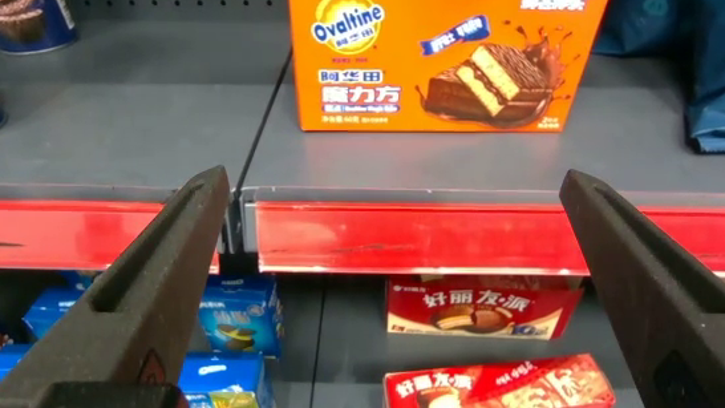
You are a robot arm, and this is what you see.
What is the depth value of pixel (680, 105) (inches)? 11.9 in
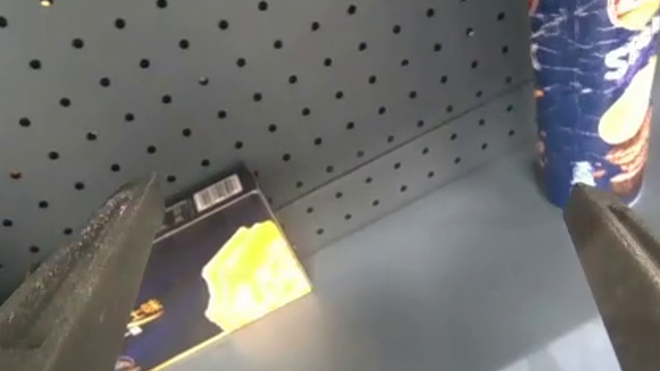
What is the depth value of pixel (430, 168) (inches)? 16.5 in
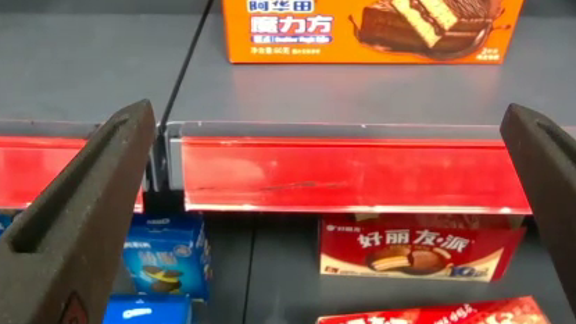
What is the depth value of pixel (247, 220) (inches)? 26.0 in
